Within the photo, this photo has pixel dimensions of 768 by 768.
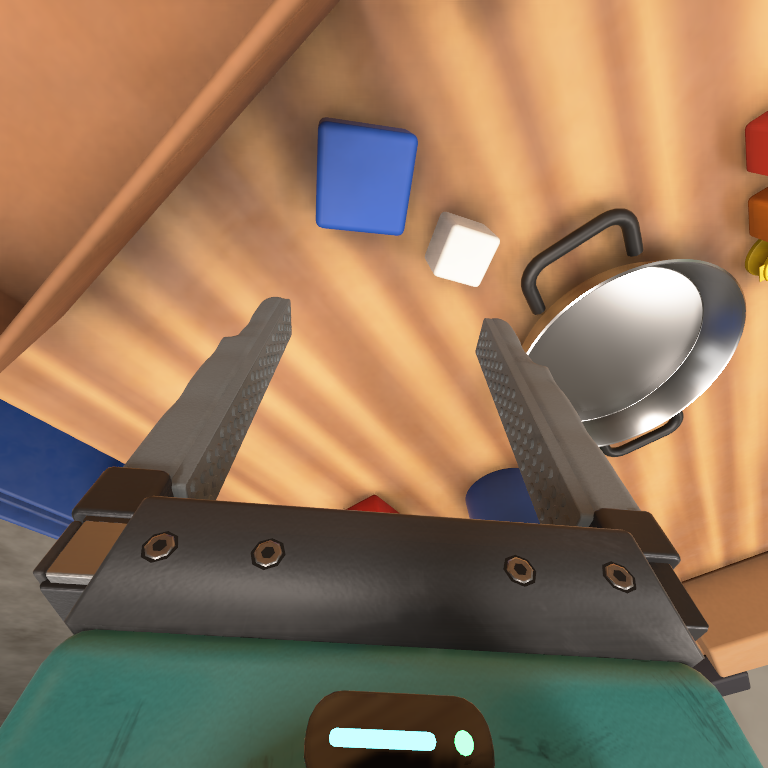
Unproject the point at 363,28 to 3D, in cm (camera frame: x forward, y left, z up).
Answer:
(18.7, 1.0, 17.1)

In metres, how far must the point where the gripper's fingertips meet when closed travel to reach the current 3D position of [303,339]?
0.135

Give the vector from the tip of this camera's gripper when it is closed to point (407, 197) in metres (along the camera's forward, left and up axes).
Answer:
(0.042, -0.012, 0.075)

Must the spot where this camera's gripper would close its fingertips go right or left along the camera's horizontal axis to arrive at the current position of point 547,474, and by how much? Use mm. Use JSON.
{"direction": "right", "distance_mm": 39}

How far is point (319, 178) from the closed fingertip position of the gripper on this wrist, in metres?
0.092

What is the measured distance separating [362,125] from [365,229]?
48 millimetres

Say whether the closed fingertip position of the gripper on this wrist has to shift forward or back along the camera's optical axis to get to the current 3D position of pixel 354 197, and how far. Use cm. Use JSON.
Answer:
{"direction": "forward", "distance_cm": 3.8}

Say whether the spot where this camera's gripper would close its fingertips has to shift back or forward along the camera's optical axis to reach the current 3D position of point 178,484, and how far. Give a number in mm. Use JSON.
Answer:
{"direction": "back", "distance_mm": 89}

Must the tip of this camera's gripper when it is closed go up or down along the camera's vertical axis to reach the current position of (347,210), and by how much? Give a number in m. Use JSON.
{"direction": "up", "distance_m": 0.068}

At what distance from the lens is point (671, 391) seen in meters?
0.349

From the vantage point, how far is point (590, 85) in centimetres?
21.2

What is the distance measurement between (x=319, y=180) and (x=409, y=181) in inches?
1.84

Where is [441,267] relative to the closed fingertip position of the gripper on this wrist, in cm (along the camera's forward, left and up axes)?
(6.6, -3.3, 4.5)

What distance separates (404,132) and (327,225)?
0.059 m

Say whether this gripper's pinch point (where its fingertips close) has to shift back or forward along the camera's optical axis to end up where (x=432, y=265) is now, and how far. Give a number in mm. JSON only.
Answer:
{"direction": "forward", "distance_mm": 73}

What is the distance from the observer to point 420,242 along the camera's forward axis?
9.97 inches

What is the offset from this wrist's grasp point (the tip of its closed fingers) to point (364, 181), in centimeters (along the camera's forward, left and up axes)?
(3.4, 1.1, 8.0)

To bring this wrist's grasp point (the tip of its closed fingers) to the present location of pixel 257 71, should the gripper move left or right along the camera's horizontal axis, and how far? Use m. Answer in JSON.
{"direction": "left", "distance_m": 0.046}

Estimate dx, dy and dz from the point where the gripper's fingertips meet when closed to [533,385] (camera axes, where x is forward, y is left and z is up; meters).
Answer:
(-0.046, -0.045, -0.025)

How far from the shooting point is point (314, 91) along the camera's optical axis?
0.653ft
